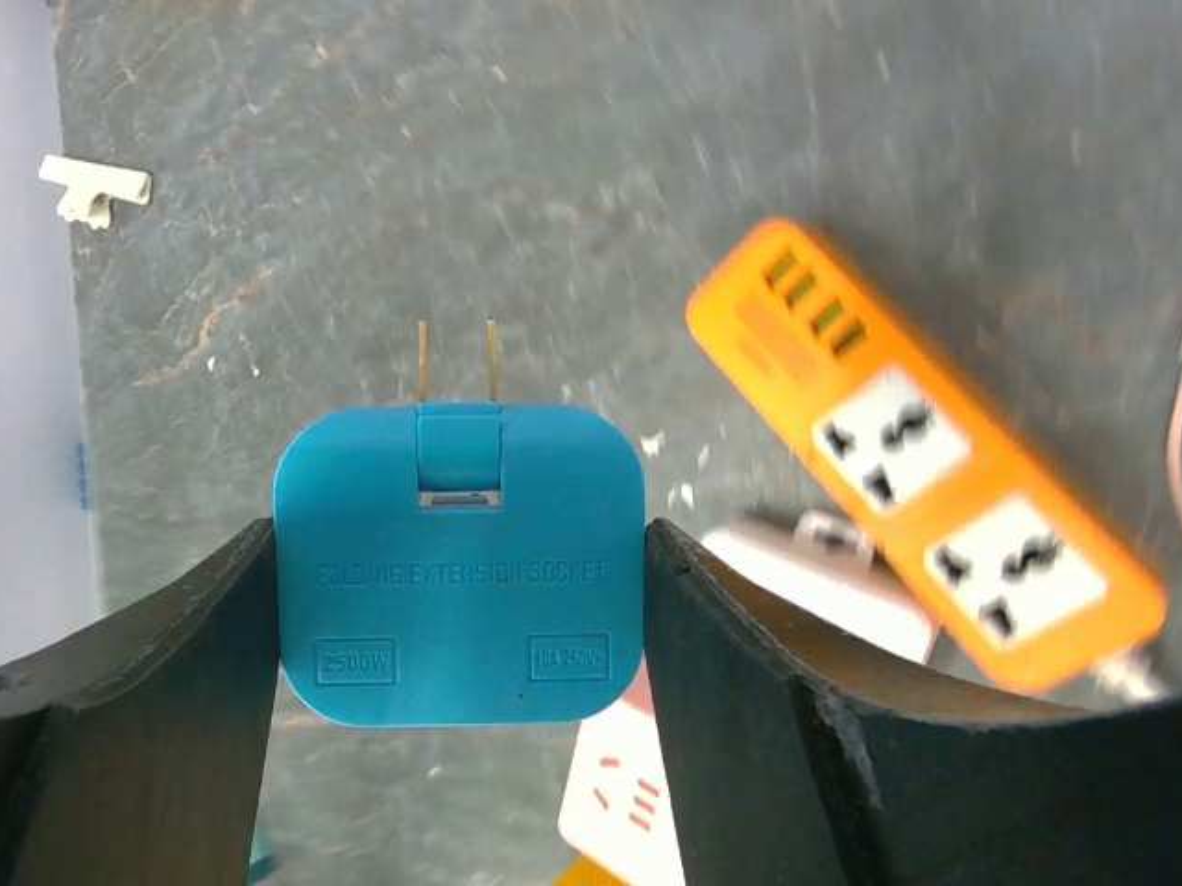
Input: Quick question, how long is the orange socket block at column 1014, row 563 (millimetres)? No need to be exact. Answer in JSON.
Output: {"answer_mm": 158}
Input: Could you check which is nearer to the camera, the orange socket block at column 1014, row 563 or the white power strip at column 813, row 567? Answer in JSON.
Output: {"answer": "orange socket block"}
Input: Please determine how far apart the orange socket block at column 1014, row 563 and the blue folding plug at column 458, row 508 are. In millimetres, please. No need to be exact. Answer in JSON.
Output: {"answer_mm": 185}
